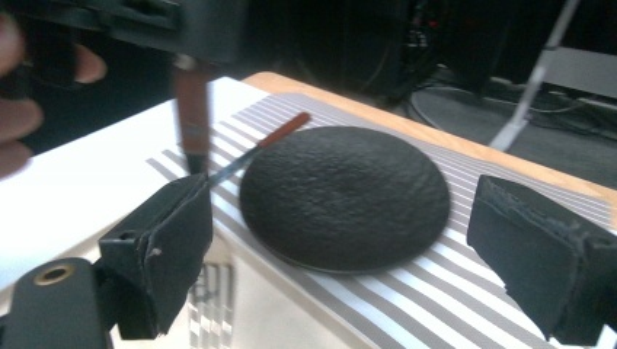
how far away is point [571, 262] from the black plate at pixel [345, 195]
Reply in plain English.
Around 265 mm, point to point.
which of point [153, 306] and the black plate at pixel [345, 195] does the camera see from farther away
Reply in plain English.
The black plate at pixel [345, 195] is the more distant one.
So how much further back is point [111, 194] than point [571, 262], then? Reply in plain English.
Around 290 mm deeper.
Please tell me whether point [283, 115] or point [460, 221] is farther from the camera. Reply in plain English.
Point [283, 115], it's more distant.
